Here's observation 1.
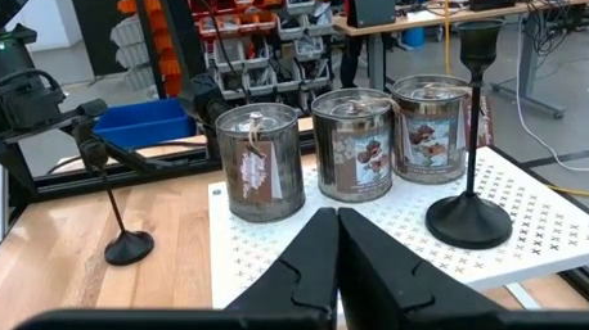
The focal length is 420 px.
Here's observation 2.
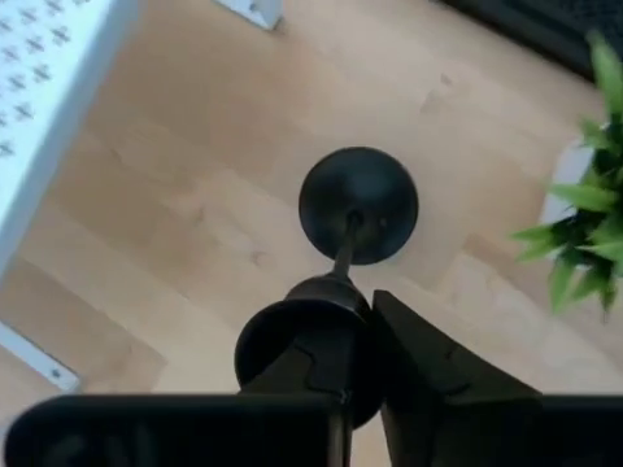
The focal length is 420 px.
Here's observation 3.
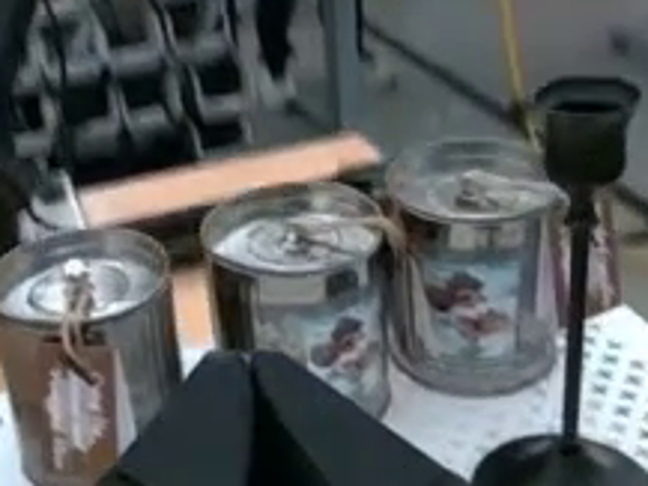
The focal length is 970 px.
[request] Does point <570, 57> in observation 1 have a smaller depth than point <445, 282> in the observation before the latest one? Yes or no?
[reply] no
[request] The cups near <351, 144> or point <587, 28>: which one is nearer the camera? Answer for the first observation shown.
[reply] the cups near <351, 144>
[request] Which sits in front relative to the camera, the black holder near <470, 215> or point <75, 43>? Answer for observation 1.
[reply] the black holder near <470, 215>
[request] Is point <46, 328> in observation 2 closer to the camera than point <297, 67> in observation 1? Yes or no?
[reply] yes
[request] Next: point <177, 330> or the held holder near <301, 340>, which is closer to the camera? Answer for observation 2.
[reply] the held holder near <301, 340>
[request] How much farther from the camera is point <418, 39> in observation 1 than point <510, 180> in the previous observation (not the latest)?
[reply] 376 cm
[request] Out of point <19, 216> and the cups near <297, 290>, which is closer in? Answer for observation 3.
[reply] the cups near <297, 290>
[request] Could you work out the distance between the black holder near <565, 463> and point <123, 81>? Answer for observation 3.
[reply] around 220 cm
